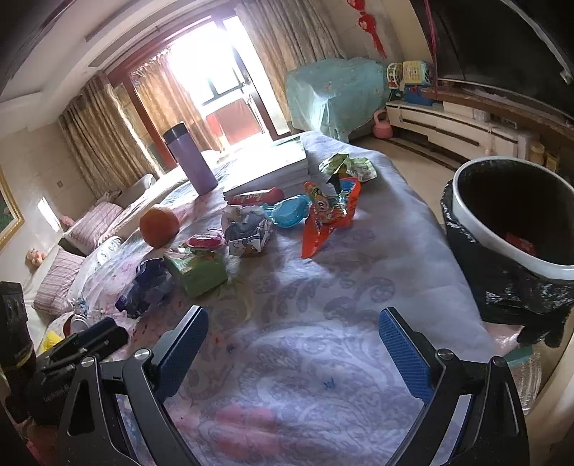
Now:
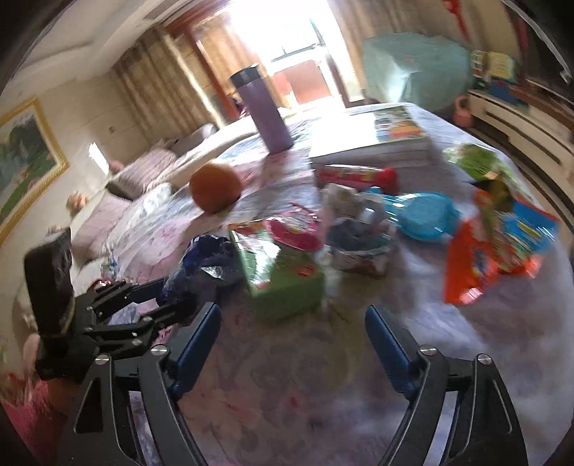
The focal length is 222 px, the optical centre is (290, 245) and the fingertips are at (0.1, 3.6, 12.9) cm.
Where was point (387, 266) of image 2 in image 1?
[265, 247]
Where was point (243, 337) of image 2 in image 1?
[183, 312]
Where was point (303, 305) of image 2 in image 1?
[217, 283]
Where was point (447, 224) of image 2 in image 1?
[303, 212]
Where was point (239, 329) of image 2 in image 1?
[181, 309]
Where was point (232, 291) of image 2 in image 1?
[175, 289]
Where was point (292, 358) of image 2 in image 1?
[212, 313]
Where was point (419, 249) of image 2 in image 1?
[288, 233]
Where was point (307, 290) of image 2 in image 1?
[214, 269]
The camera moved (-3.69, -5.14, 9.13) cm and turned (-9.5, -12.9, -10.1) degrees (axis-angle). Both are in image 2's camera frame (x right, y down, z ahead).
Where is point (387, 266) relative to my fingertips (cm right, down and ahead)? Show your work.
Match in image 1: (265, 247)
Lens distortion: too large to triangulate
Depth ≈ 14.7 cm
Right of the camera ≈ 6.9 cm
Down from the camera ≈ 1.5 cm
Offset = (right, down, depth) − fingertips = (6.9, 1.5, 14.7) − (0.1, 3.6, 12.9) = (6.8, -2.1, 1.8) cm
Between the fingers? no
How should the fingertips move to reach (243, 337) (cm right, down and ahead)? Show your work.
Match in image 1: (183, 312)
Lens distortion: significant, but it mostly cancels in the depth
Corrected for the turn = (183, 312) rotated by (9.5, 12.9, 10.1) degrees = (236, 256)
Parallax in y = 256 − 337 = -81 px
Pixels from centre = 256 − 245 = 11 px
Depth = (focal length × move down − pixels from centre × move ahead) / parallax = (222 × (-5.14) − 11 × 9.13) / (-81) = (-1141.08 − 100.43) / (-81) = -1241.51 / (-81) = 15.3 cm
Right of the camera ≈ -3.6 cm
Down from the camera ≈ 6.9 cm
Offset = (right, down, depth) − fingertips = (-3.6, 6.9, 15.3) − (0.1, 3.6, 12.9) = (-3.7, 3.3, 2.4) cm
Between the fingers? no
